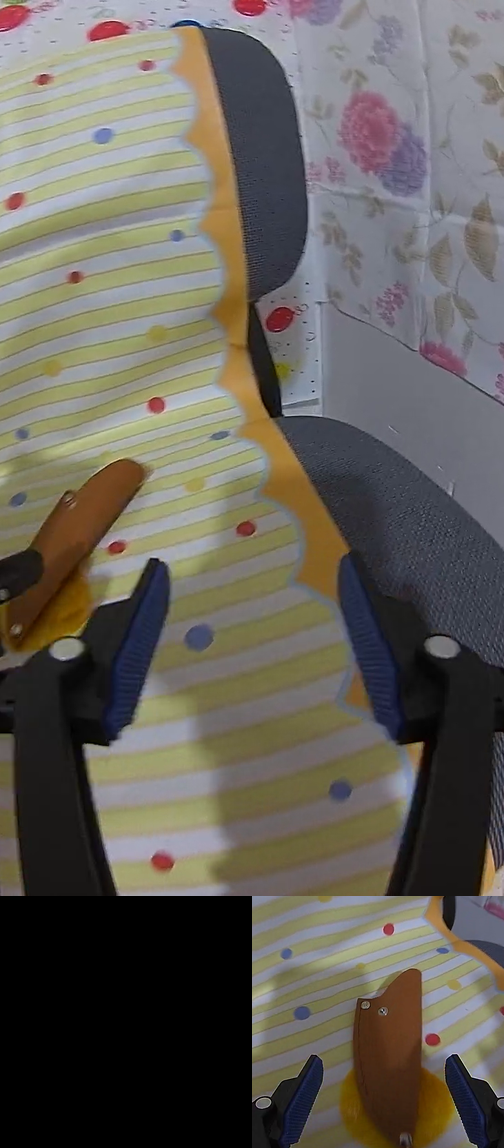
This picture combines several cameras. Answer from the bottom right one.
Is the brown wooden brush seen at (390, 1056)'s width bigger than 0.089 m? Answer in JSON.
Answer: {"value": false}
From this vantage point, how far off is the brown wooden brush seen at (390, 1056) in m? Answer in JSON.
Answer: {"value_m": 0.153}
